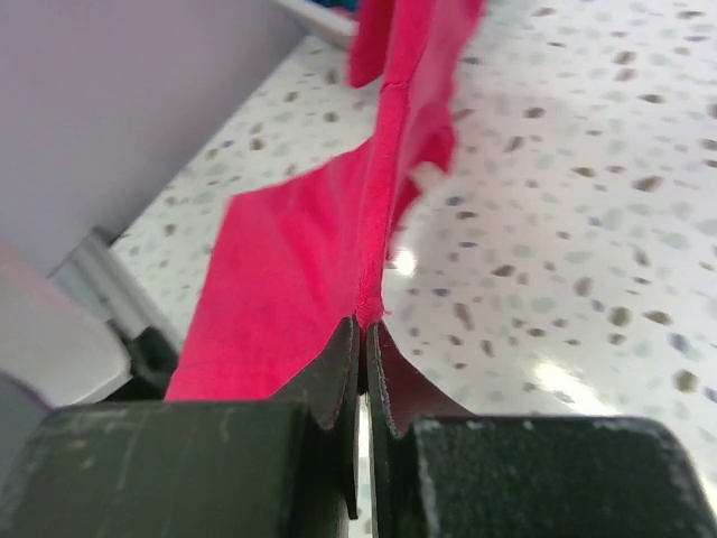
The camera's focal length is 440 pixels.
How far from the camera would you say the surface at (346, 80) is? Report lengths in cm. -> 57.8 cm
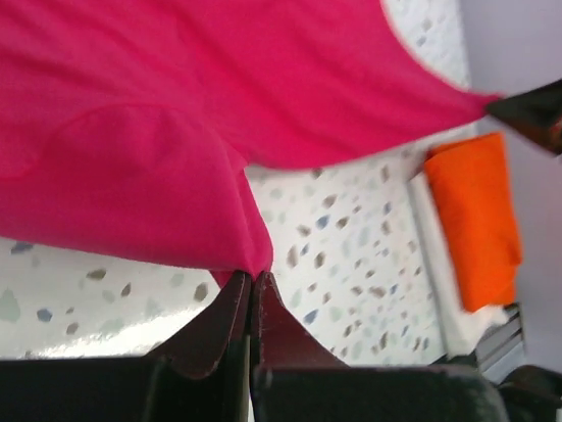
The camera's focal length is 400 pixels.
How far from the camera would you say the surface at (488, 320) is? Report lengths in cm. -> 60.9 cm
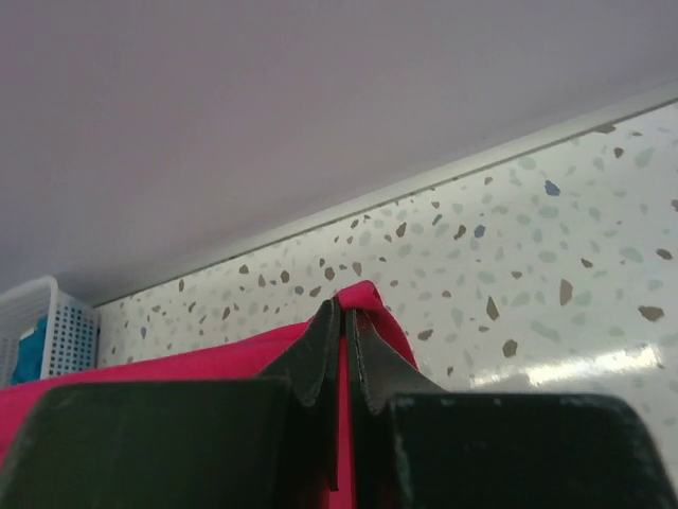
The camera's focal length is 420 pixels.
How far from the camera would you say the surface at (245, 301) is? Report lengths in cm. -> 60.4 cm
